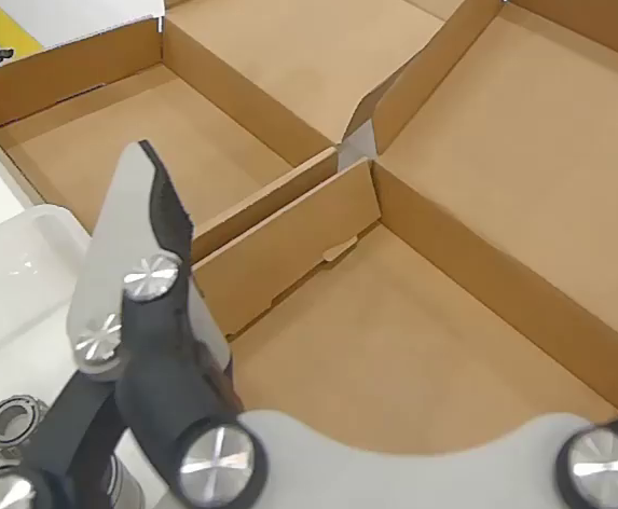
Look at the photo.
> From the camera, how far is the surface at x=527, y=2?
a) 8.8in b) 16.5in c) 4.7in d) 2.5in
b
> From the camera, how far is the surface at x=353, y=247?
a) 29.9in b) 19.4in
b
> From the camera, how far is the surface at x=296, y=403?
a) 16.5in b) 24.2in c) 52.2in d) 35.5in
a
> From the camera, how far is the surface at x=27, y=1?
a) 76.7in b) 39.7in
a
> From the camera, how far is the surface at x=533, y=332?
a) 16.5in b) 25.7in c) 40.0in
a
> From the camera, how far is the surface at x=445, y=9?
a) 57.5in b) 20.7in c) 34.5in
b
